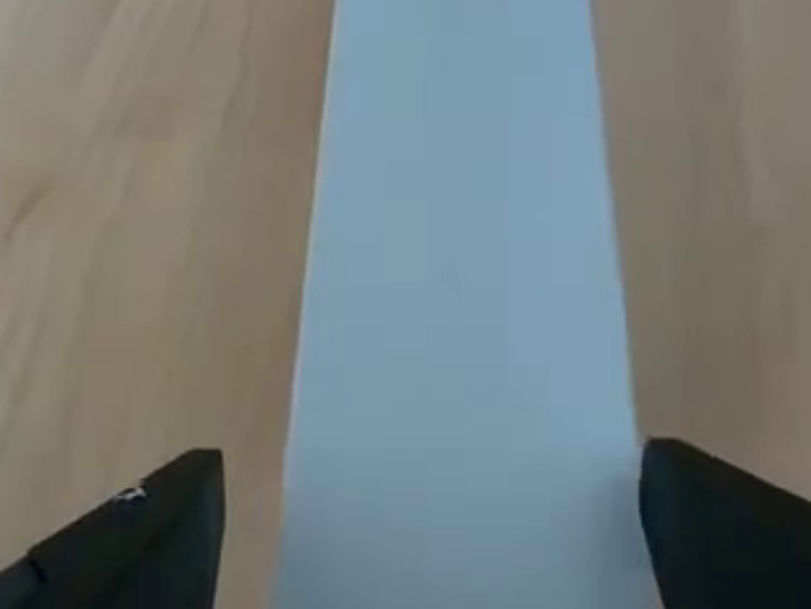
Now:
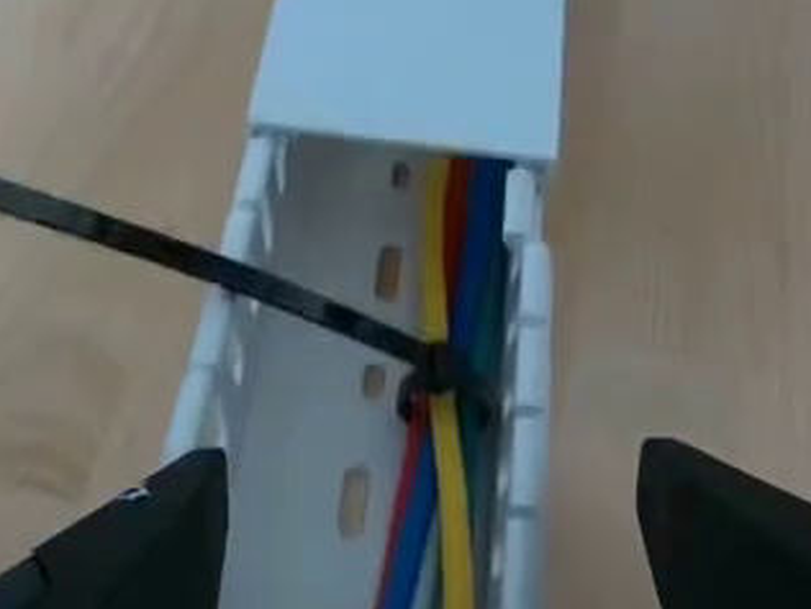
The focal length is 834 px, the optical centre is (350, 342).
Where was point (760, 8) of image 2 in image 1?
[737, 390]
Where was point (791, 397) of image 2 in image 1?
out of view
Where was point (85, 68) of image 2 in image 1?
out of view
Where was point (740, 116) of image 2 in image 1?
hidden
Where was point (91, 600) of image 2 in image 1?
on the gripper
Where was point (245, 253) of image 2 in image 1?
moved
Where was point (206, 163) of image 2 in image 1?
out of view
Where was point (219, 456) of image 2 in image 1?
on the gripper
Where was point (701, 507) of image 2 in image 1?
on the gripper
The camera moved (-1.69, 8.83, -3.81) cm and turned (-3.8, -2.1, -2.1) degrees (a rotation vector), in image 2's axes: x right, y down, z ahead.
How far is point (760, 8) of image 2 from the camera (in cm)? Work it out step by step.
In image 1: (737, 390)
Lens distortion: small
With the camera's turn undone = (737, 390) rotated by (3.8, 2.1, 2.1) degrees = (773, 350)
Disparity in y = 350 - 8 = 342 px
Pixels from centre = 350 - 342 = 8 px
Depth = (focal length * move down - pixels from centre * move ahead) / disparity = (834 * 8.83 - 8 * (-3.81)) / 342 = (7364.22 - (-30.48)) / 342 = 7394.7 / 342 = 21.6 cm
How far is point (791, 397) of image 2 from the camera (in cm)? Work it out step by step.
In image 1: out of view, so can't triangulate
Depth: about 16.9 cm
